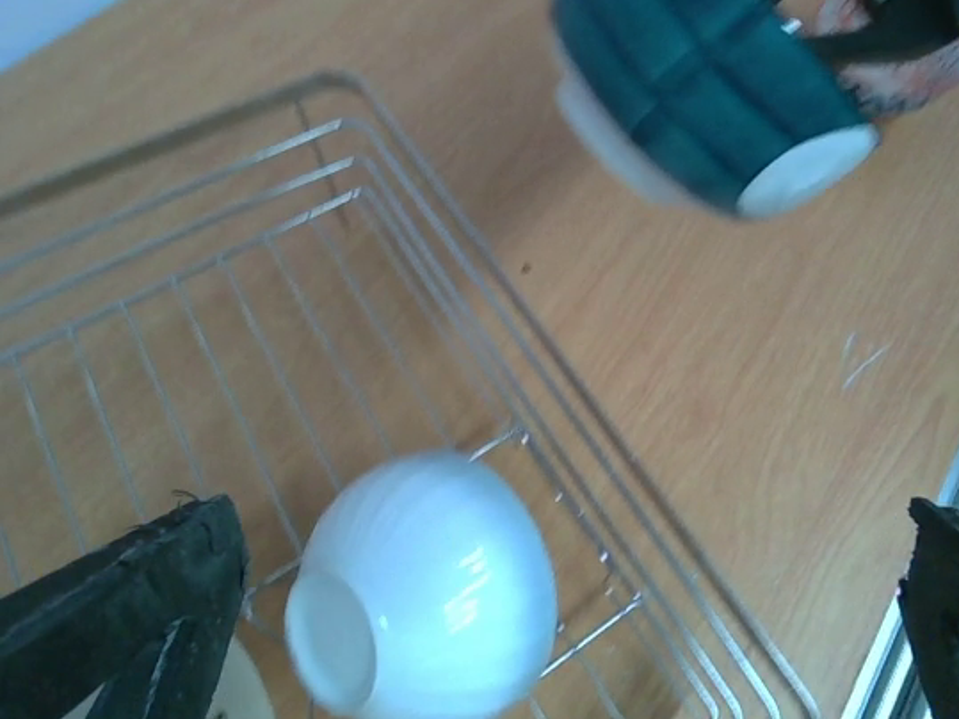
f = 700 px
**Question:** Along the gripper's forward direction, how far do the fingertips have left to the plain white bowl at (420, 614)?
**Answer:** About 4.1 in.

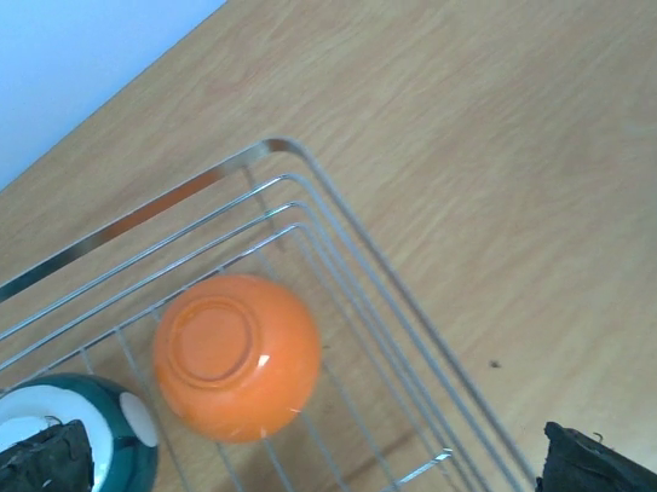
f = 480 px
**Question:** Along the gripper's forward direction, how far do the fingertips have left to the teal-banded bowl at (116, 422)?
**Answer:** About 5.8 in.

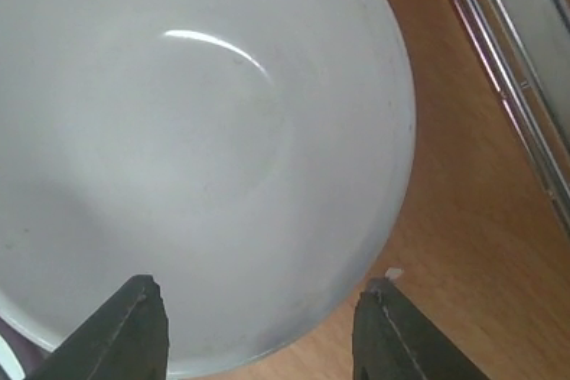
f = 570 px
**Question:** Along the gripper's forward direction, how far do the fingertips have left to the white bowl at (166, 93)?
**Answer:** About 3.5 in.

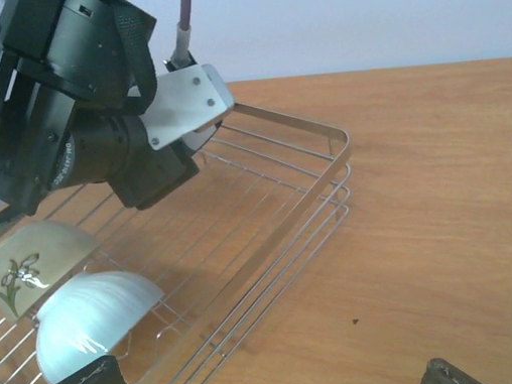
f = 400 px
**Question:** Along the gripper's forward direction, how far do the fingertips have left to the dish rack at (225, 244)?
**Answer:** About 13.7 in.

